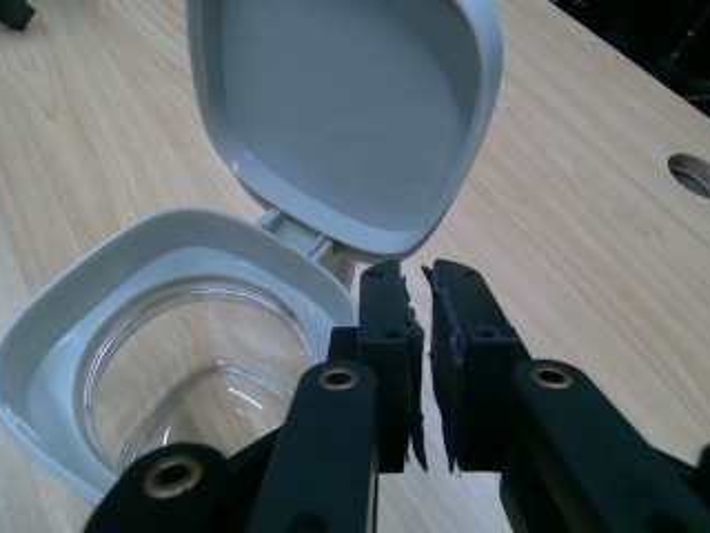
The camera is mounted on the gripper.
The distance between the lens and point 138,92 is thirty-two centimetres.
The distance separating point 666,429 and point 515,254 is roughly twelve centimetres.
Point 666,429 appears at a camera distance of twenty-four centimetres.
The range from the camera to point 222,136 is fourteen centimetres.
